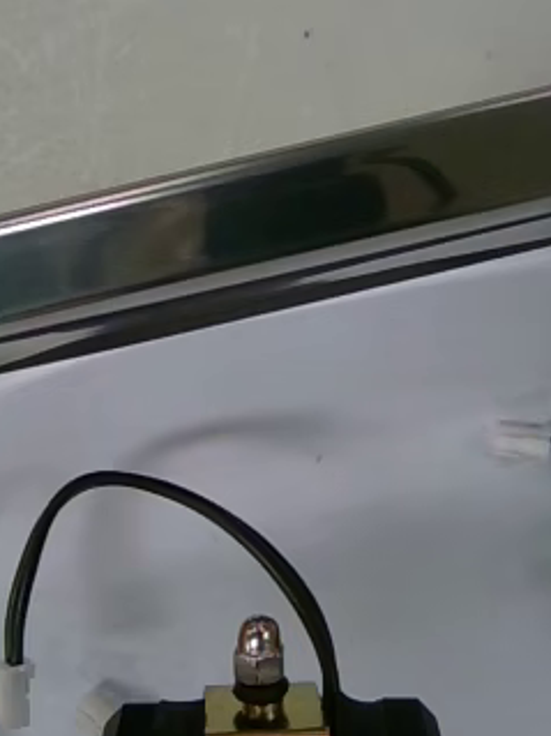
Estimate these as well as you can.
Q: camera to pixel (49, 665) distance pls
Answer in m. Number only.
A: 0.153
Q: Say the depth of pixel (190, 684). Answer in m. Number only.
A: 0.154
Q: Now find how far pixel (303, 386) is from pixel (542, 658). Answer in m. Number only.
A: 0.063
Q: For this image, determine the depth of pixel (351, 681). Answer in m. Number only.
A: 0.155
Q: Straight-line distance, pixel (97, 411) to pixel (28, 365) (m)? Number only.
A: 0.013
